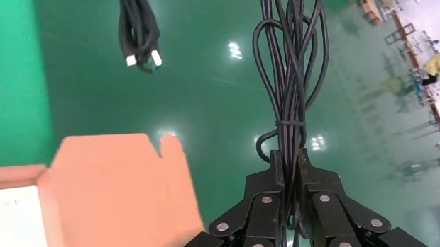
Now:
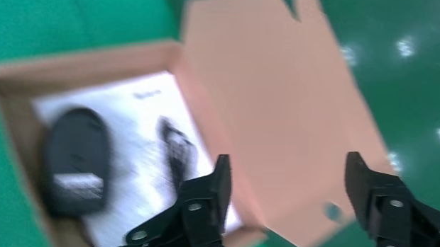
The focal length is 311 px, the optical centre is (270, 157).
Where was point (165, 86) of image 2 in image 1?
[27, 198]
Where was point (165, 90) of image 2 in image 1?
[25, 200]
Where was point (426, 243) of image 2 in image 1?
on the gripper
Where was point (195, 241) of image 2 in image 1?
on the gripper
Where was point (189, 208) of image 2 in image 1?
on the gripper
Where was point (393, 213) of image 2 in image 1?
on the gripper
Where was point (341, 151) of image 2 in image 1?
out of view
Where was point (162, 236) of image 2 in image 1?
on the gripper
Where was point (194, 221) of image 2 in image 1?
on the gripper
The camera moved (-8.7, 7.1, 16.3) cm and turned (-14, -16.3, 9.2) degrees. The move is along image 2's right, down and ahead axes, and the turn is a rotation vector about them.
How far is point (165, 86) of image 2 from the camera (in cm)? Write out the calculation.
Match in image 1: (27, 198)
Lens distortion: small
With the camera's turn undone = (27, 198) rotated by (14, 16.3, -9.2) degrees = (150, 147)
Shift in y = 147 − 86 = 61 px
Pixels from centre = 147 − 157 = -10 px
Depth = (focal length × move down − pixels from centre × move ahead) / shift = (311 × 7.1 − (-10) × 16.3) / 61 = (2208.1 − (-163)) / 61 = 2371.1 / 61 = 38.9 cm
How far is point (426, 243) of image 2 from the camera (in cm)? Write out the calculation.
Match in image 1: it moves with the camera, so can't triangulate
Depth ≈ 10.8 cm
